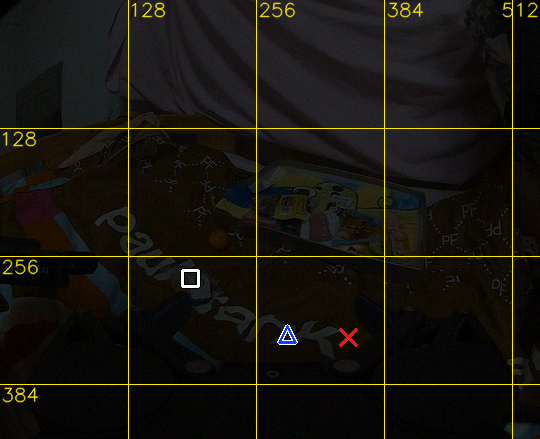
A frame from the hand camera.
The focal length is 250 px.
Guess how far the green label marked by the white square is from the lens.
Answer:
It's about 0.285 meters away.
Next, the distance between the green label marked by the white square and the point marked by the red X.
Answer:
Best guess: 0.189 meters.
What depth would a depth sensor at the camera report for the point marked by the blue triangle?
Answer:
It's about 0.251 meters away.
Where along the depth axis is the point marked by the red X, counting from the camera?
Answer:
Maybe 0.235 meters.
